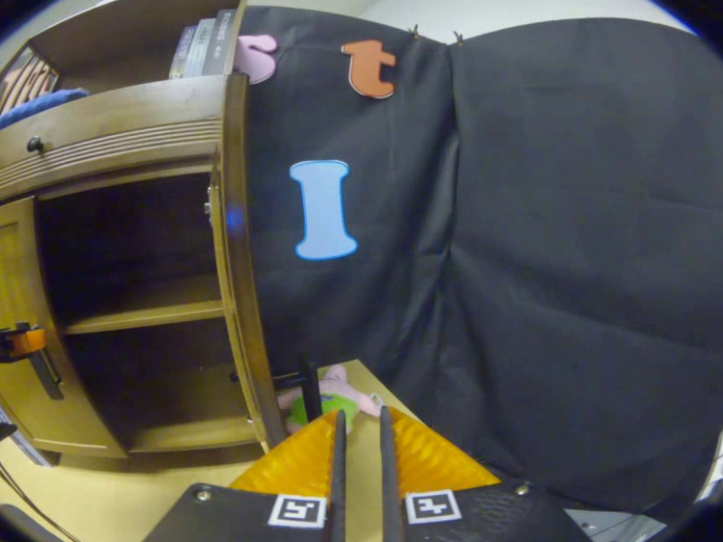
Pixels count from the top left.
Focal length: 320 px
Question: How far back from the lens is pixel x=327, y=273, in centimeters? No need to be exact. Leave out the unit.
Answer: 80

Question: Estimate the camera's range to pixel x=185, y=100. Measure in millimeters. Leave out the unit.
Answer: 230

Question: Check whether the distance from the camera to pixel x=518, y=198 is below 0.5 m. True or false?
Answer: false

